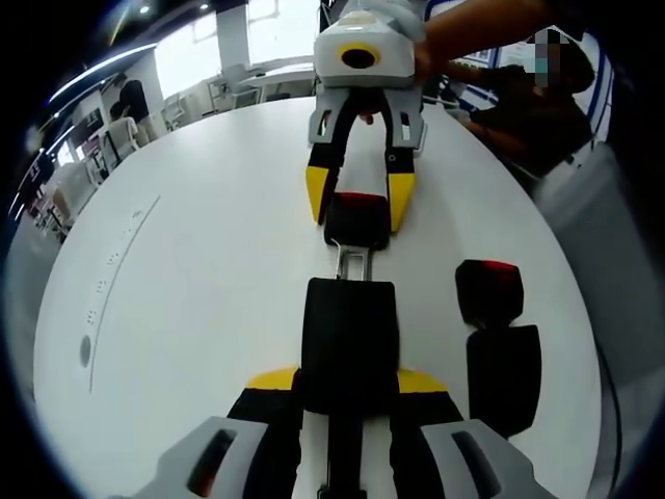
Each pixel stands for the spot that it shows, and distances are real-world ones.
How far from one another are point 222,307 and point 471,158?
37.9 cm

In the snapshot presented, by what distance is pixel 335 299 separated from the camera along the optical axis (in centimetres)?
11.0

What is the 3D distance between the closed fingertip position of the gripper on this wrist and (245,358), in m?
0.068

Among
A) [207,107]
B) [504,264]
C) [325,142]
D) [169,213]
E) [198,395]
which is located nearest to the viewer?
[198,395]

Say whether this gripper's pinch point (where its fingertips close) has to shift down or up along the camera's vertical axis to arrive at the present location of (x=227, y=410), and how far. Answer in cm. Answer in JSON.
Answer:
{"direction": "down", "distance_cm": 3.5}

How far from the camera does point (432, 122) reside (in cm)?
36.4

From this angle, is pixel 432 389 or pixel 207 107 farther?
pixel 207 107

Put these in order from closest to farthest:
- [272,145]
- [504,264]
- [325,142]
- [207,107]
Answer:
1. [504,264]
2. [325,142]
3. [272,145]
4. [207,107]

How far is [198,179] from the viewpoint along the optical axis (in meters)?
0.247

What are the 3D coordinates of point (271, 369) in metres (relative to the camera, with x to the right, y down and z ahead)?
(-0.045, 0.066, 0.123)

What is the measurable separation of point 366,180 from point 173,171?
0.341m

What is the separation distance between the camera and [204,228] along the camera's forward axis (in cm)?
19.2

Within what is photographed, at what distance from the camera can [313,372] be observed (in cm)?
9.3

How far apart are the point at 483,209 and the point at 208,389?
1.004 ft

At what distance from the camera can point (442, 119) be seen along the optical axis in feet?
1.265

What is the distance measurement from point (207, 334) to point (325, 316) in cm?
9.8

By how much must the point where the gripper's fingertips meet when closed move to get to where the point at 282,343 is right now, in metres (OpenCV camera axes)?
(-0.043, -0.007, 0.017)

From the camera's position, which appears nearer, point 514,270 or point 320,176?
point 514,270

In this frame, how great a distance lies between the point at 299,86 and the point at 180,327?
2726 mm

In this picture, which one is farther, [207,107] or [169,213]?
[207,107]

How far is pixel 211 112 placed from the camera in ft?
9.692

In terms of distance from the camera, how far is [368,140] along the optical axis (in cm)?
28.8

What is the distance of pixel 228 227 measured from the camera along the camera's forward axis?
0.626 feet

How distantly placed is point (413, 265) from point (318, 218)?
0.284 feet

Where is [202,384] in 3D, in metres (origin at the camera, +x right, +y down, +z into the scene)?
(-0.097, 0.082, 0.113)

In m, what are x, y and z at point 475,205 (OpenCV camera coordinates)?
(0.150, -0.067, 0.210)

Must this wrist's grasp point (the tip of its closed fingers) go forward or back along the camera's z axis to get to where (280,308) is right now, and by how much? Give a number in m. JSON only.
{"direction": "forward", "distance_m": 0.031}
